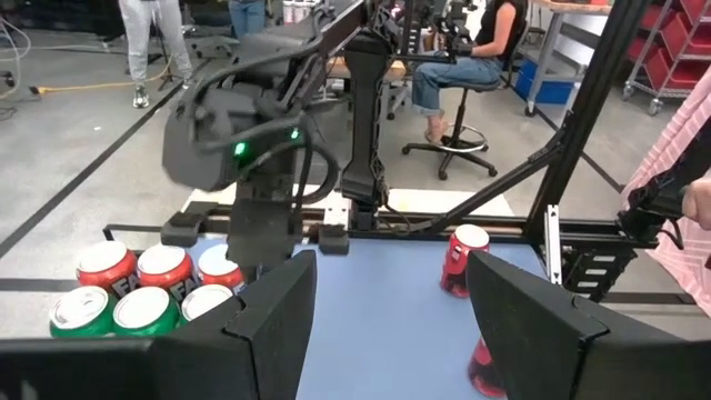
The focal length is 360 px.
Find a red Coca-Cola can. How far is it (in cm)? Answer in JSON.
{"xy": [163, 260], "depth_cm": 45.3}
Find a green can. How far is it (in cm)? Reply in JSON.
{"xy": [82, 311], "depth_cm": 38.0}
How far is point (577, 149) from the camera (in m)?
0.647
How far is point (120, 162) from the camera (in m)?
2.323
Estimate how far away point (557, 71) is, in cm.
354.2
